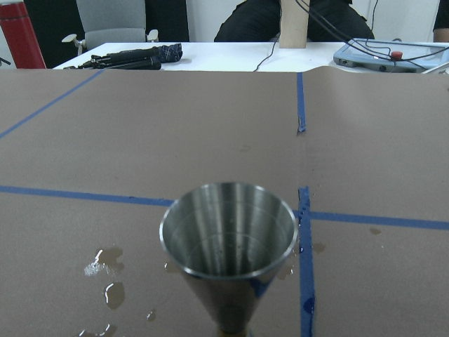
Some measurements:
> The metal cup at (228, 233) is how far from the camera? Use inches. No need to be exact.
6 inches.
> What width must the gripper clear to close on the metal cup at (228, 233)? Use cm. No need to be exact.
5 centimeters.
